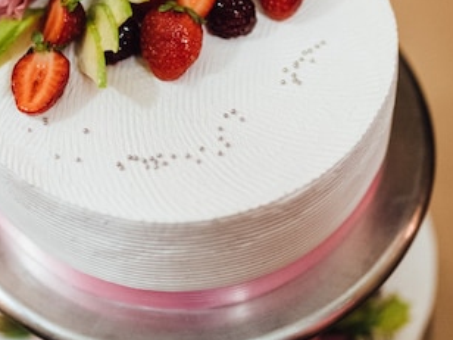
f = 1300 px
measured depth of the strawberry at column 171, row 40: 65.3 cm
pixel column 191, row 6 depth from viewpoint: 67.3 cm
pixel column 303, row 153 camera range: 63.2 cm
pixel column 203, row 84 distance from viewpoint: 66.4 cm
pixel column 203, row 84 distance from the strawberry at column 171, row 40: 3.0 cm
